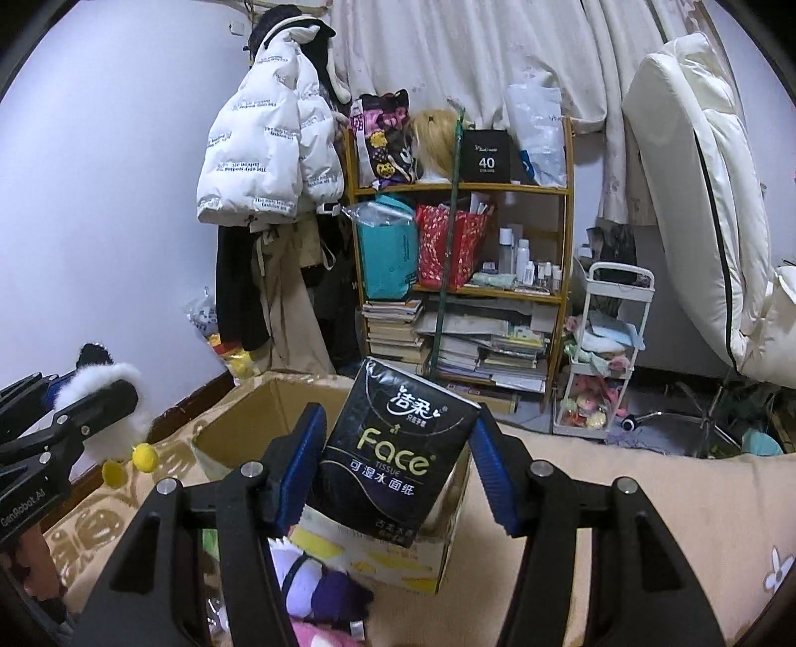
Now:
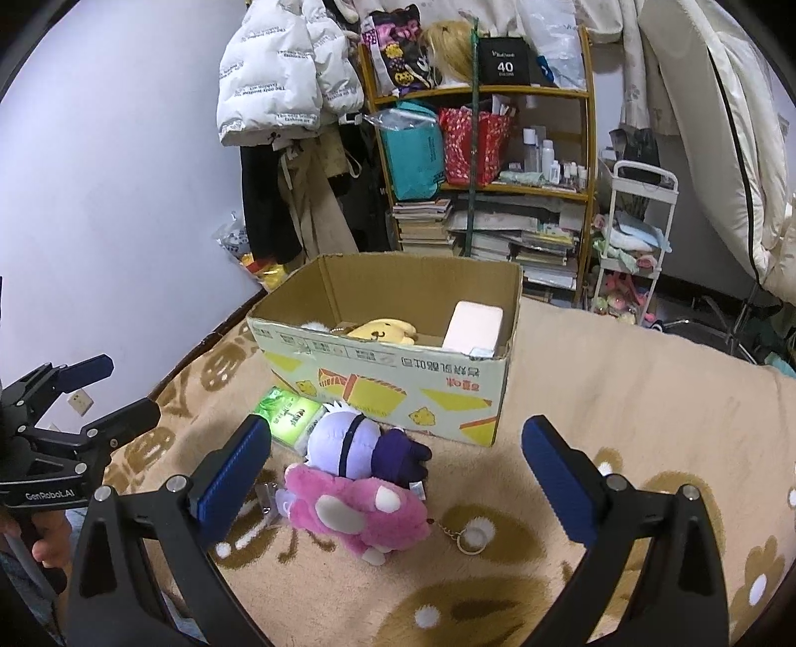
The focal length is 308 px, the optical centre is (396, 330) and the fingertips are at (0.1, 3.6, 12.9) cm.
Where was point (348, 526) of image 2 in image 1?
out of view
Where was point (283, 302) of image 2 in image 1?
[230, 423]
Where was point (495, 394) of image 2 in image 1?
[435, 564]
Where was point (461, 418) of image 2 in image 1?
[403, 574]
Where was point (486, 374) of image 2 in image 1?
[424, 551]
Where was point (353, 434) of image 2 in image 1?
[293, 577]
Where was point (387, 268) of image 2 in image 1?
[338, 401]
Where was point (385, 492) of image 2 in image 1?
[322, 640]
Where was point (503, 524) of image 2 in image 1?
out of view
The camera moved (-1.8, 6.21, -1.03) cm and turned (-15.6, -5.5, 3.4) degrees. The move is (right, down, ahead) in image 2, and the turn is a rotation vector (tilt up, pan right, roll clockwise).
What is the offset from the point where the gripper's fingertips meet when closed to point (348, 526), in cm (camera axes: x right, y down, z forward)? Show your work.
In image 1: out of view, so can't triangulate
Estimated depth: about 19.1 cm
Right of the camera: about -3.5 cm
Down from the camera: about 14.4 cm
Offset = (right, down, depth) - fingertips = (-3.5, 14.4, 19.1) - (0.1, 3.6, 12.9) = (-3.6, 10.8, 6.2) cm
Would the fingertips close on that exact spot? no
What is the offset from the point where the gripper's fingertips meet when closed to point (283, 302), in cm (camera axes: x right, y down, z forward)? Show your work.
In image 1: (230, 423)
Lens distortion: too large to triangulate
Estimated depth: about 32.8 cm
Right of the camera: about -12.7 cm
Down from the camera: about -3.1 cm
Offset = (right, down, depth) - fingertips = (-12.7, -3.1, 32.8) - (0.1, 3.6, 12.9) = (-12.8, -6.7, 19.9) cm
Would the fingertips close on that exact spot? no
